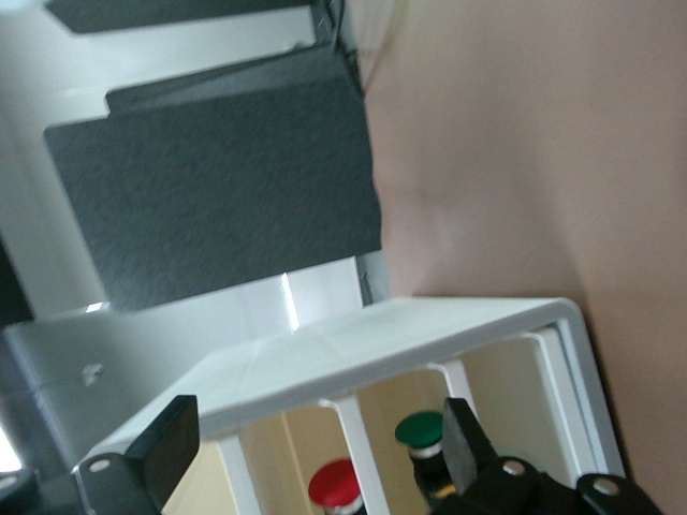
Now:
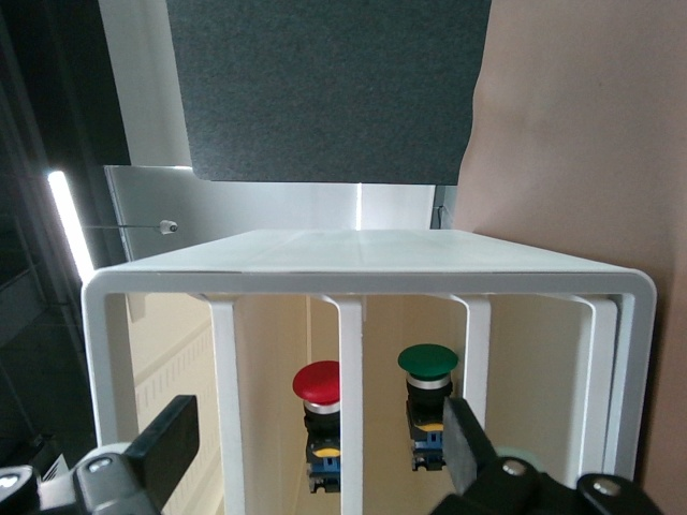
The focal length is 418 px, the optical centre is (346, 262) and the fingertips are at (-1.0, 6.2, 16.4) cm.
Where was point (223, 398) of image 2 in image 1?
out of view
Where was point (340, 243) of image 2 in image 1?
[306, 344]
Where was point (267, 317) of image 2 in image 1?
[262, 437]
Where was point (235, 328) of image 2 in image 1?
[246, 460]
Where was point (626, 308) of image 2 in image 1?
[564, 330]
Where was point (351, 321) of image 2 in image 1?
[351, 416]
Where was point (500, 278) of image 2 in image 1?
[464, 336]
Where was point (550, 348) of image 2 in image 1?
[518, 381]
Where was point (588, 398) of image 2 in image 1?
[563, 412]
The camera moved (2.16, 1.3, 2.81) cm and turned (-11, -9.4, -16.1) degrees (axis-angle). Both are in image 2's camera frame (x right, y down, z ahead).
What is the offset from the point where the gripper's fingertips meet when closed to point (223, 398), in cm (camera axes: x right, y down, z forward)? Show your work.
Match in image 1: out of view, so can't triangulate
Depth ≈ 22.1 cm
Right of the camera = (x - centre x) × depth / focal length = (223 - 346) × 22.1 / 418 = -6.5 cm
Down from the camera = (y - centre y) × depth / focal length = (398 - 262) × 22.1 / 418 = 7.2 cm
Offset = (right, down, depth) - fingertips = (-6.5, 7.2, 22.1) - (-1.0, 6.2, 16.4) = (-5.5, 1.0, 5.7) cm
Between the fingers? no
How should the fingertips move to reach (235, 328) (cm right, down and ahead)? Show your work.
Match in image 1: (246, 460)
Lens distortion: small
Corrected for the turn = (246, 460) rotated by (11, 9.4, 16.1) degrees = (284, 343)
Parallax in x = 284 - 235 = 49 px
Pixels from centre = 284 - 346 = -62 px
Depth = (focal length × move right - pixels from centre × move ahead) / parallax = (418 × 2.16 - (-62) × 2.81) / 49 = (902.88 - (-174.22)) / 49 = 1077.1 / 49 = 22.0 cm
Right of the camera = (x - centre x) × depth / focal length = (235 - 346) × 22.0 / 418 = -5.8 cm
Down from the camera = (y - centre y) × depth / focal length = (328 - 262) × 22.0 / 418 = 3.5 cm
Offset = (right, down, depth) - fingertips = (-5.8, 3.5, 22.0) - (-1.0, 6.2, 16.4) = (-4.8, -2.7, 5.6) cm
Between the fingers? no
